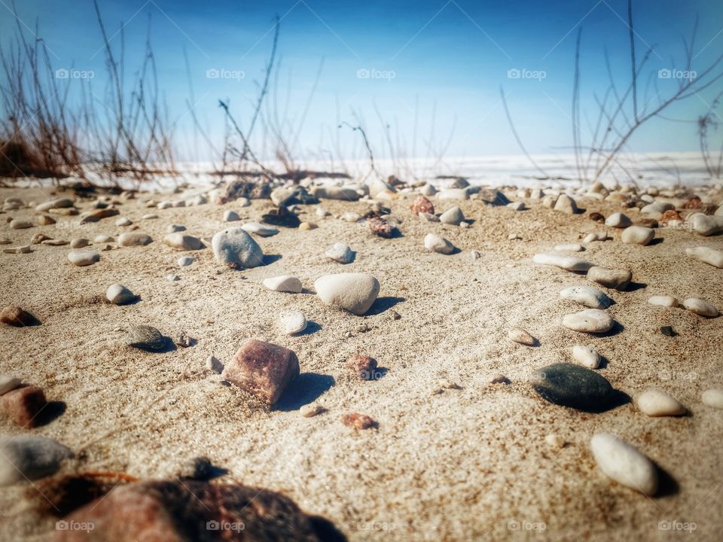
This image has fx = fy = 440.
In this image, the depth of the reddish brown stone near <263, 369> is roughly 232 millimetres.
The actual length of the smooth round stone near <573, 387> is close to 42 millimetres.
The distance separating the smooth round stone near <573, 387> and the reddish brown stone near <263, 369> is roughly 159 millimetres.
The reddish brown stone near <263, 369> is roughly 39 millimetres across.
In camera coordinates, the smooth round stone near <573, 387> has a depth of 219 millimetres.
